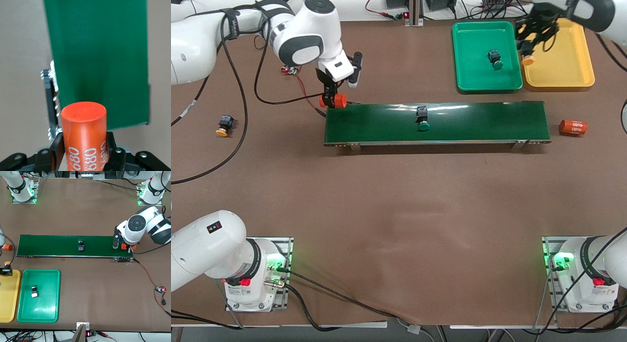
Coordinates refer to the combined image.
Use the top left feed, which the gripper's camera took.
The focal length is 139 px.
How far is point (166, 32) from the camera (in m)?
0.285
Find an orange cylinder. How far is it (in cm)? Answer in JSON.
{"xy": [84, 128], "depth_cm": 12.1}
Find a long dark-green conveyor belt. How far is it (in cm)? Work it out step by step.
Position in the image: (97, 53)
Opposite edges: (54, 65), (147, 63)
Apparent span = sqrt((147 - 54)^2 + (65 - 63)^2) = 93 px
Real span ≈ 14.6 cm
Distance = focal length * real span / apparent span = 139 * 14.6 / 93 = 21.8 cm
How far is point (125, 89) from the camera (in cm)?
22.9
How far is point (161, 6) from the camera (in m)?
0.272
